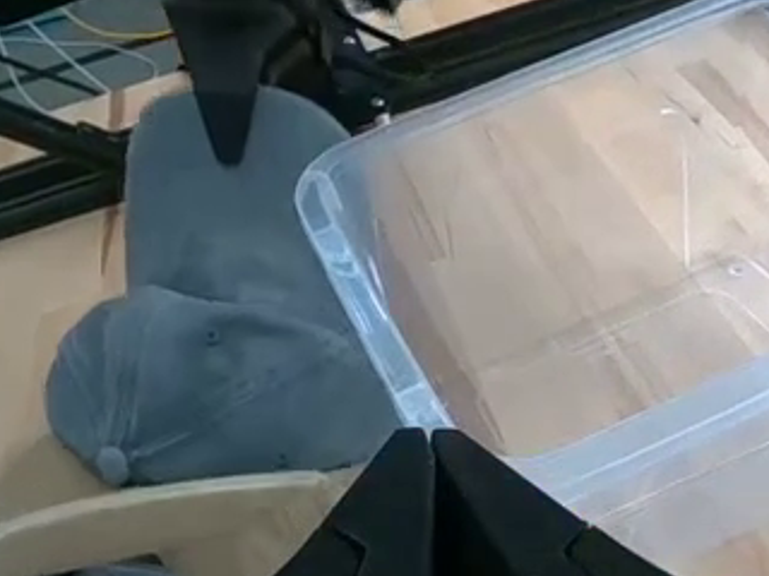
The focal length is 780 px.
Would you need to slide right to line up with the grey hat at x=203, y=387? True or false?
false
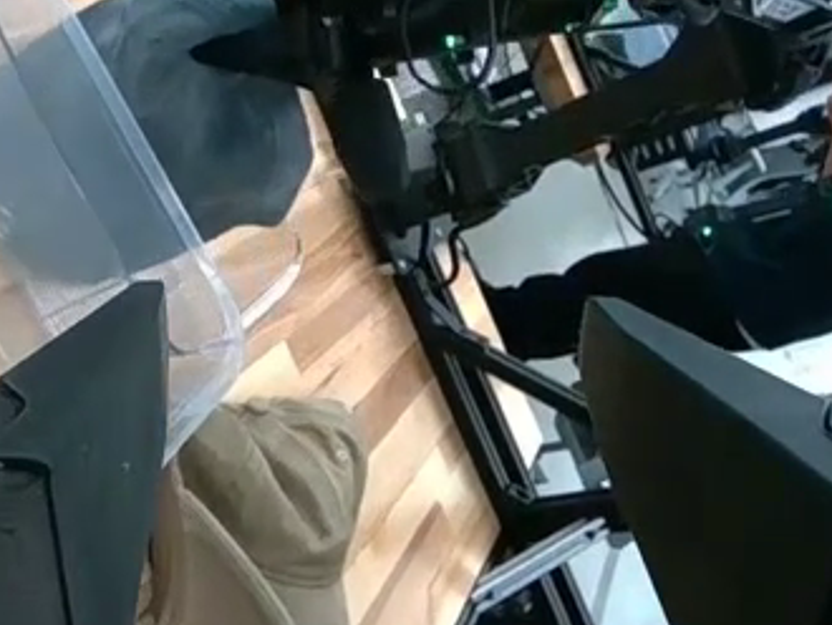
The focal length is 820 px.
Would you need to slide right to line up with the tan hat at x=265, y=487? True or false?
false
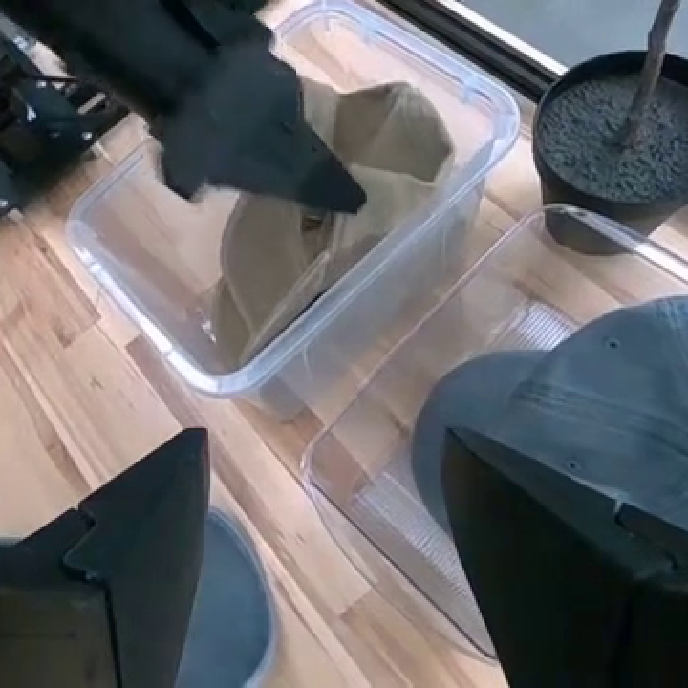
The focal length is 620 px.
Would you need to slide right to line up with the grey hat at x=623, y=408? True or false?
true
